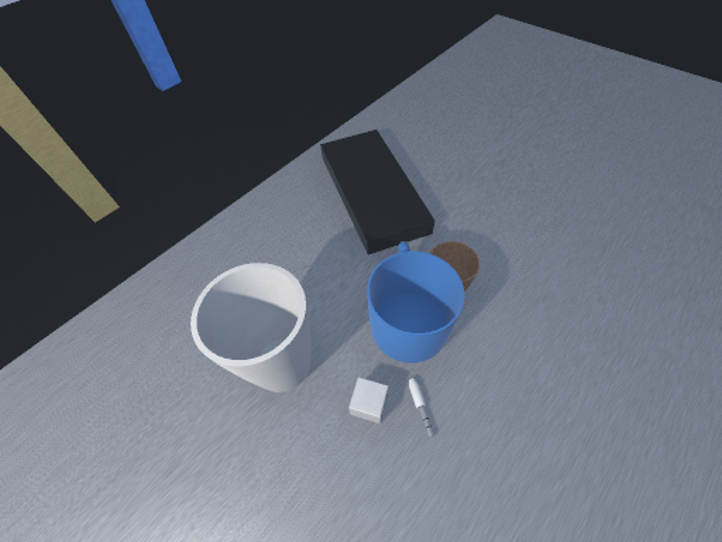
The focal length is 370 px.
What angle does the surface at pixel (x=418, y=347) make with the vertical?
1 deg.
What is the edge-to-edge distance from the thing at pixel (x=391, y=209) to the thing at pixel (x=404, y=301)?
0.037 metres.
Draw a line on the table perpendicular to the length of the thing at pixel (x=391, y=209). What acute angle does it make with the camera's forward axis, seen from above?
70 deg.
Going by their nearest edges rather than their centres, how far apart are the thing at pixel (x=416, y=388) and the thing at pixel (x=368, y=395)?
0.023 metres.
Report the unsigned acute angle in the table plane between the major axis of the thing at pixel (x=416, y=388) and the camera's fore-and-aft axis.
12 deg.
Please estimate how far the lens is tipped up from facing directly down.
33 deg.
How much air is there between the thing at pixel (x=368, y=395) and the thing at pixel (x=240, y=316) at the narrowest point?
0.053 metres.
